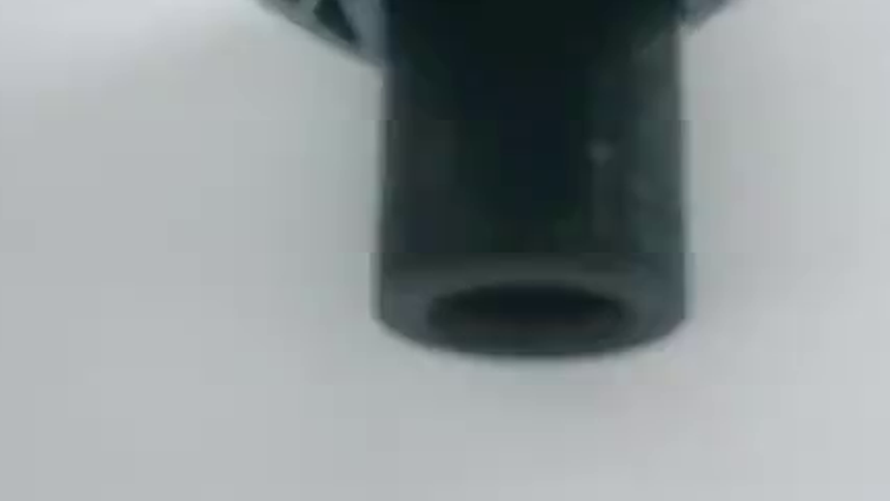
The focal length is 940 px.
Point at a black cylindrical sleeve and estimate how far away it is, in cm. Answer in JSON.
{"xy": [530, 102], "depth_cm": 8.0}
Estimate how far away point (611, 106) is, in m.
0.082
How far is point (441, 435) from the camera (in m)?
0.151
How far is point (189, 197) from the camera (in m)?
0.144
